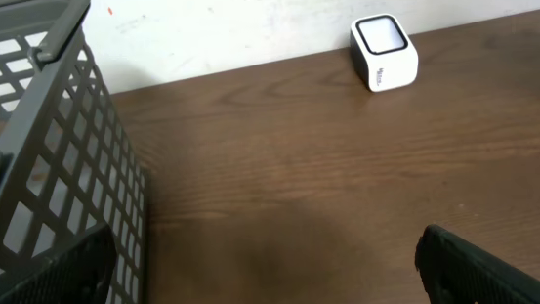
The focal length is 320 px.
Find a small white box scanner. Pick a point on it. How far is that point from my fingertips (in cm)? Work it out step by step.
Where the fingertips would meet: at (259, 242), depth ≈ 9.5 cm
Small white box scanner: at (383, 51), depth ≈ 53.3 cm
Ahead = object depth − fingertip depth = 53.3 − 9.5 = 43.8 cm
Right of the fingertips ≈ 20.3 cm
Down from the fingertips ≈ -16.7 cm
Total distance = √(ahead² + right² + down²) = √(43.8² + 20.3² + (-16.7)²) = 51.1 cm
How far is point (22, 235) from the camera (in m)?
0.180
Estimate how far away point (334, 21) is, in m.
0.638
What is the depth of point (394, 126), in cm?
49.6
